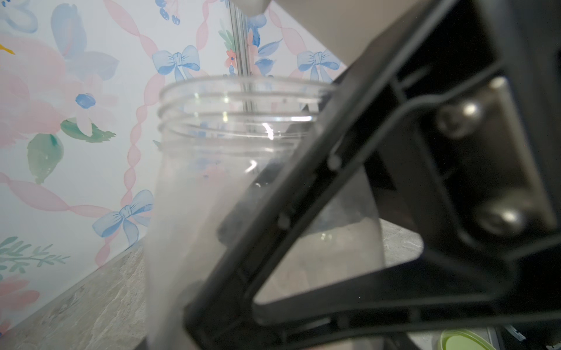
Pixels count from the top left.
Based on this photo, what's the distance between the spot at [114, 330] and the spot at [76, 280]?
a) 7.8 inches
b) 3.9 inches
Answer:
a) 7.8 inches
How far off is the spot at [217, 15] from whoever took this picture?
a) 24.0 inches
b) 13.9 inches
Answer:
a) 24.0 inches
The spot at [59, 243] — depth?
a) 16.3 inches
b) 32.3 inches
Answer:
a) 16.3 inches
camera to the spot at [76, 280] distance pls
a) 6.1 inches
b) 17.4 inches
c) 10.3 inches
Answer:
b) 17.4 inches
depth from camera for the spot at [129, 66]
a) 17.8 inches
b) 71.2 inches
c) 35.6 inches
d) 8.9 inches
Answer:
a) 17.8 inches
